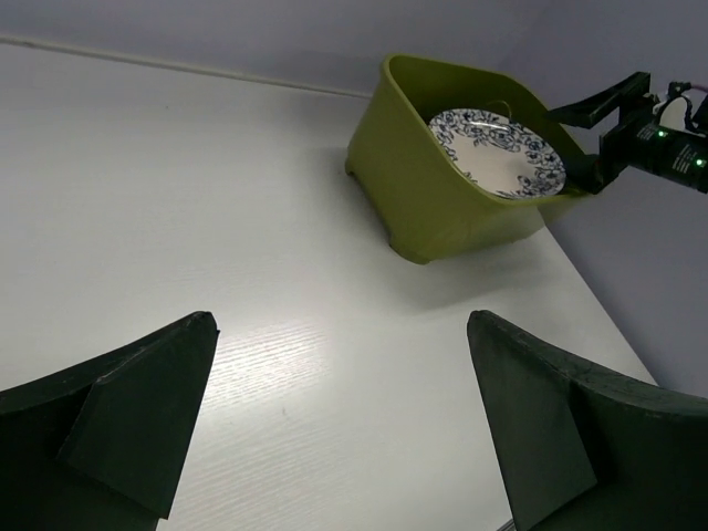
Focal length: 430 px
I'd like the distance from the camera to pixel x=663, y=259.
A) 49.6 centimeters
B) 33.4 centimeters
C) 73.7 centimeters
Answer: C) 73.7 centimeters
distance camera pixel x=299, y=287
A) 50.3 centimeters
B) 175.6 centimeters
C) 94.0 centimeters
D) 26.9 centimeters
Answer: A) 50.3 centimeters
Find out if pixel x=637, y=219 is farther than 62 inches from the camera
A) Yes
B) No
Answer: B) No
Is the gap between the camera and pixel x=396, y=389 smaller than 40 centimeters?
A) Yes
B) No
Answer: B) No
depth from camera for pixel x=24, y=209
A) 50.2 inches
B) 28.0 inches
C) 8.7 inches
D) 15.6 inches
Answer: D) 15.6 inches
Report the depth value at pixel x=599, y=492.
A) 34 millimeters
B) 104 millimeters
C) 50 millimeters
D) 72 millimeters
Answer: D) 72 millimeters
